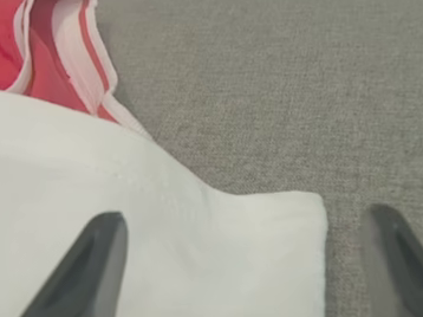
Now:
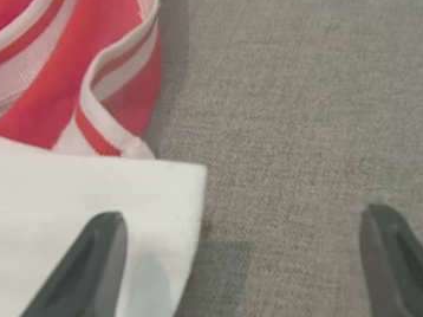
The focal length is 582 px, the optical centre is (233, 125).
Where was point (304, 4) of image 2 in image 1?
[170, 108]
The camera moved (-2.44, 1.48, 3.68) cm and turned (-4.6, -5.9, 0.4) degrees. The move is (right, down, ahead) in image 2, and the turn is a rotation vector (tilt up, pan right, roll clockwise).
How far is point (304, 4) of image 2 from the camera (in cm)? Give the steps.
In image 1: (170, 108)
Lens distortion: small
Without the rotation = (170, 108) rotated by (4.6, 5.9, -0.4) degrees = (230, 61)
Parallax in x = 230 - 304 = -74 px
Pixels from centre = 230 - 233 = -3 px
Depth = (focal length × move right - pixels from centre × move ahead) / parallax = (582 × (-2.44) - (-3) × 3.68) / (-74) = (-1420.08 - (-11.04)) / (-74) = -1409.04 / (-74) = 19.0 cm
